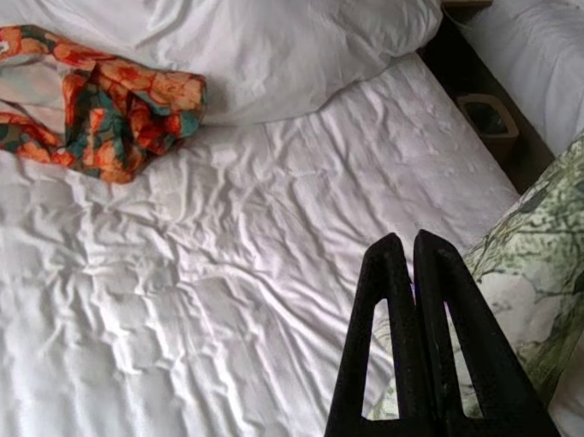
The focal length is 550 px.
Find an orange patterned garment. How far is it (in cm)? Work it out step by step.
Location: (68, 105)
Edges: (49, 162), (84, 47)
Apparent size = sqrt((84 - 49)^2 + (162 - 47)^2) = 120 px
True size ≈ 20.7 cm
Depth = focal length * true size / apparent size = 550 * 20.7 / 120 = 94.9 cm
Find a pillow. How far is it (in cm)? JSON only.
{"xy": [288, 28], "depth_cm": 104.1}
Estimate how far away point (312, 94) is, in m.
1.13
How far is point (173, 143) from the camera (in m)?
1.01
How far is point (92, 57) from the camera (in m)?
0.94
